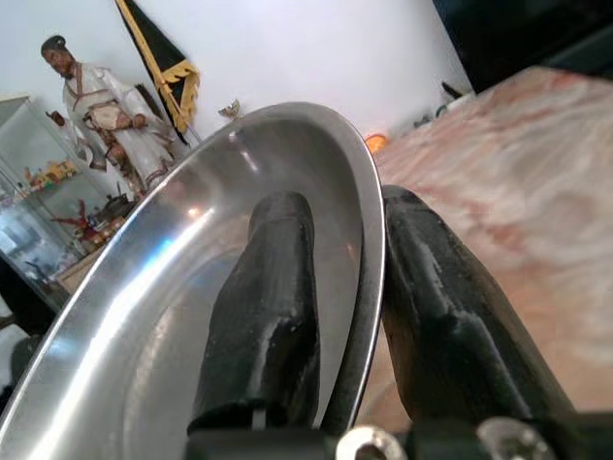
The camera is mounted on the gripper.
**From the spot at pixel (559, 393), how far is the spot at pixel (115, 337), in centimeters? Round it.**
~20 centimeters

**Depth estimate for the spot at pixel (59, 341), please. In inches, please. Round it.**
Roughly 8 inches.

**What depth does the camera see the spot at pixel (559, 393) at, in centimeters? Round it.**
The depth is 7 centimeters.

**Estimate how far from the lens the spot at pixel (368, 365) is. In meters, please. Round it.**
That's 0.07 meters.

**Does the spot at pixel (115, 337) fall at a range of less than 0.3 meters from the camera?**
Yep

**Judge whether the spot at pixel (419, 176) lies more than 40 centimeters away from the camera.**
Yep

